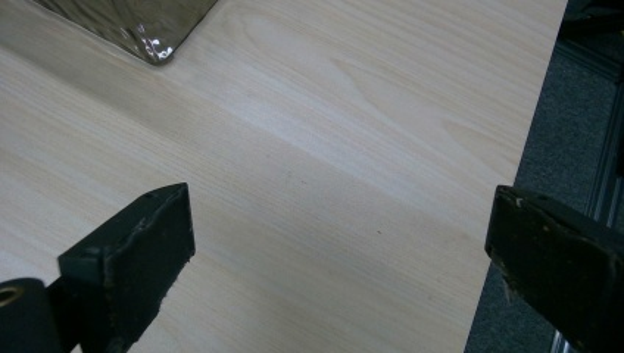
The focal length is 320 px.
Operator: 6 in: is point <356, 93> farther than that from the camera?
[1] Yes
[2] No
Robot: [1] Yes
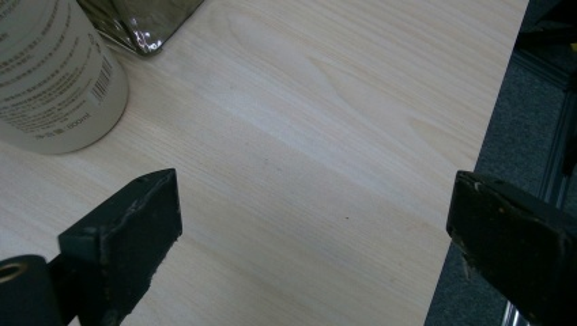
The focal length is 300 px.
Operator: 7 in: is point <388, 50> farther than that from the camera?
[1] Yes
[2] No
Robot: [1] Yes
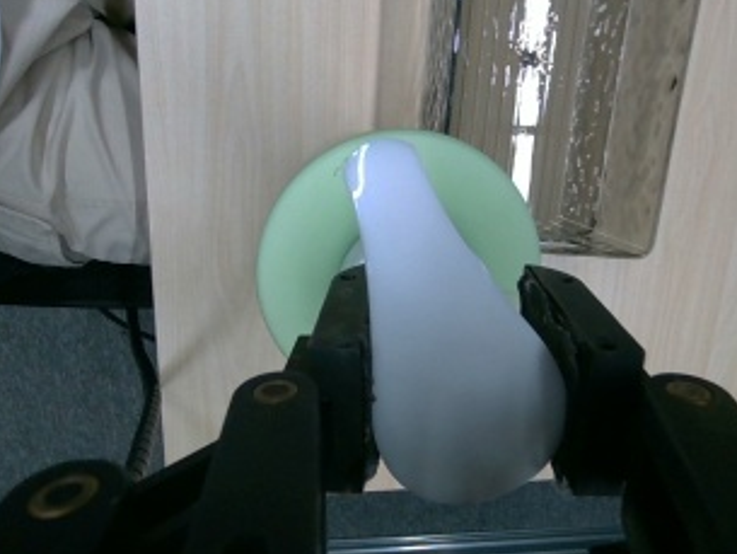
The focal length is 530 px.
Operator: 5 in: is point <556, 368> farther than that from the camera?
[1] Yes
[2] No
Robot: [2] No
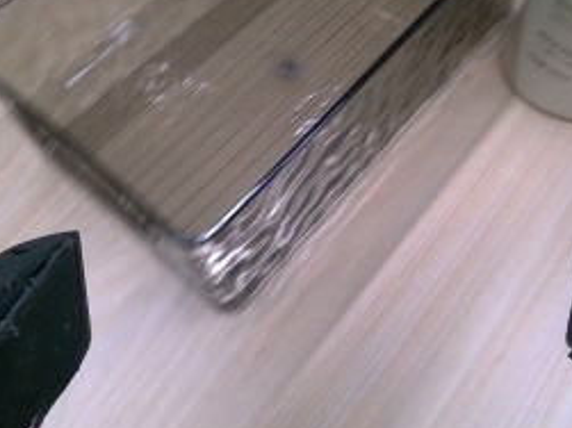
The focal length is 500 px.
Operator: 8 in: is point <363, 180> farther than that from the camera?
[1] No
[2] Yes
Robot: [2] Yes
